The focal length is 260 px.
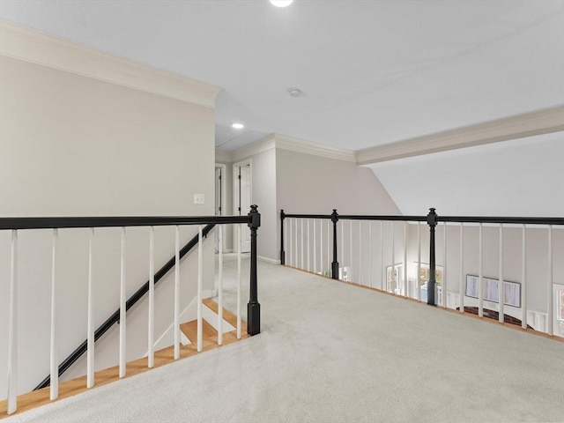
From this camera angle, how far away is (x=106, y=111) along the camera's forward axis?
2.43 metres

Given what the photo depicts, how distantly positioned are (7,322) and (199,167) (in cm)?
203

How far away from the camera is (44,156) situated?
84.7 inches

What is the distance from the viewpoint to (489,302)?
671cm

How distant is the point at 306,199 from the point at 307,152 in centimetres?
94

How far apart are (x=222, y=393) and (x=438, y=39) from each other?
2887mm

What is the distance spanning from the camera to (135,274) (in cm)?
255

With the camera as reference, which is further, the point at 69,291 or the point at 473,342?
the point at 69,291

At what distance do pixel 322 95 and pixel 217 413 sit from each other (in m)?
3.14

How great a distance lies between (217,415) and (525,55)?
349 centimetres

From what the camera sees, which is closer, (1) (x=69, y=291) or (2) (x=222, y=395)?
(2) (x=222, y=395)

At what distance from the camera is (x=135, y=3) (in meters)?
1.75

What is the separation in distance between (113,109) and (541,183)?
21.4 feet

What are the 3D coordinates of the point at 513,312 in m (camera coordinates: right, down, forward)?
(5.77, 2.52, 6.53)

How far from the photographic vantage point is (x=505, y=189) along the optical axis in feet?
16.8

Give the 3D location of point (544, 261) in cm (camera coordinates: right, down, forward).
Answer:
(604, 115, 603)

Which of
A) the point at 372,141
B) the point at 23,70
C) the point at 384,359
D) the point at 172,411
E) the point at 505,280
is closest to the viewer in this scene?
the point at 172,411

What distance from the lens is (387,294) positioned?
9.37ft

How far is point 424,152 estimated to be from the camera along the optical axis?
4.89m

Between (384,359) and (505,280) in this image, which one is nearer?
(384,359)

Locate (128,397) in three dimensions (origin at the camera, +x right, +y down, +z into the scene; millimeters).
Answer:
(-735, 891, 1252)

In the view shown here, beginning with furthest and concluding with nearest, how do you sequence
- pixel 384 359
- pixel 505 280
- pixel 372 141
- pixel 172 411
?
pixel 505 280
pixel 372 141
pixel 384 359
pixel 172 411

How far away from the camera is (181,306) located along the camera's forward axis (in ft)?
9.12
